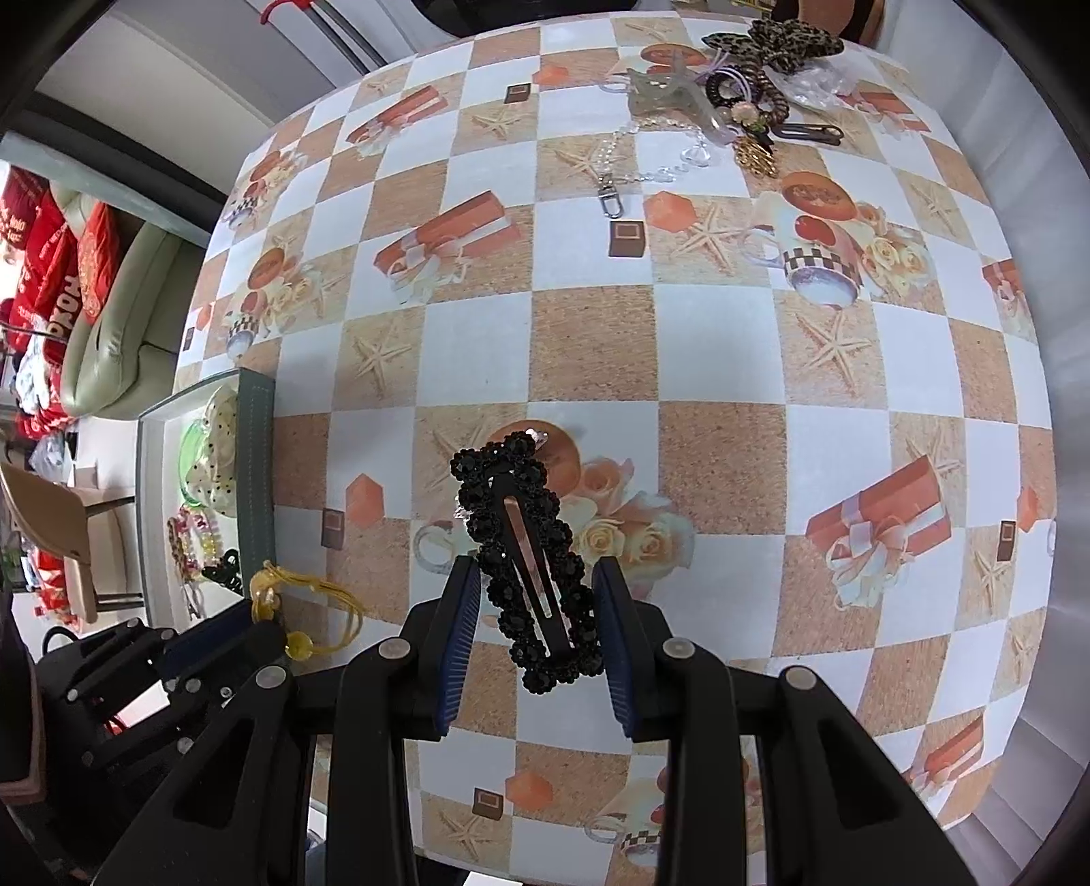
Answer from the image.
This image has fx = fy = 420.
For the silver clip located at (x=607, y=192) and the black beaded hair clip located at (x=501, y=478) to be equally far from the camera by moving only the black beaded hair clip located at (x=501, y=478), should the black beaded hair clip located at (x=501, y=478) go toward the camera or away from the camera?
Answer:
away from the camera
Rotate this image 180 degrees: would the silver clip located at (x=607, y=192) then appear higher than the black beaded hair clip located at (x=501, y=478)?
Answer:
no
